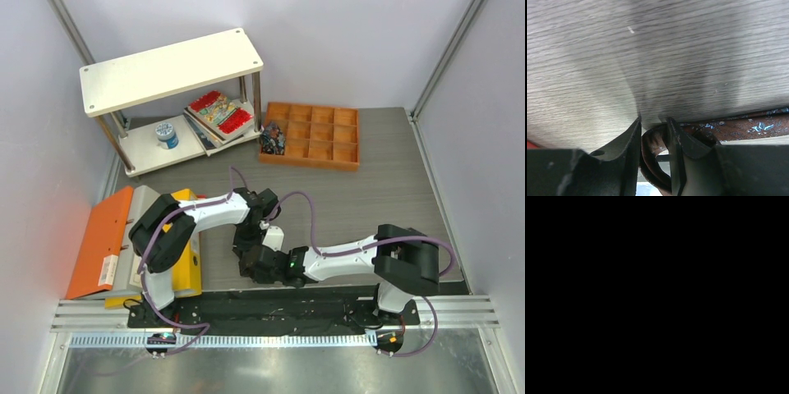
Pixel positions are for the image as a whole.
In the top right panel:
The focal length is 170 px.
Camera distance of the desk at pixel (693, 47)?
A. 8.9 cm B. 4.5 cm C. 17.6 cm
A
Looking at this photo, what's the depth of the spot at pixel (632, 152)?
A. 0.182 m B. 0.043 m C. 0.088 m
C
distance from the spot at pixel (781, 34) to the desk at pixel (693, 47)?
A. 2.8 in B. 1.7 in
B
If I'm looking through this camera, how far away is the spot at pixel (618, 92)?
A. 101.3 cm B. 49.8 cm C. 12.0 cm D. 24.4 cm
C
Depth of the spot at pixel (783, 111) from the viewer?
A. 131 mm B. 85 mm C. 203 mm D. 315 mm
A
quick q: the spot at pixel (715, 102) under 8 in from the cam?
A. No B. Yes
B
